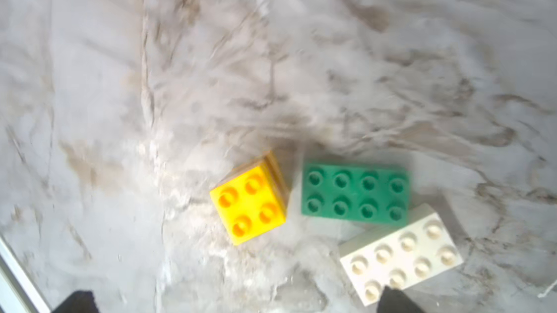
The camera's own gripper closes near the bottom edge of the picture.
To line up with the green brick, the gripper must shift right.
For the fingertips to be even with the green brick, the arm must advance 4 in.
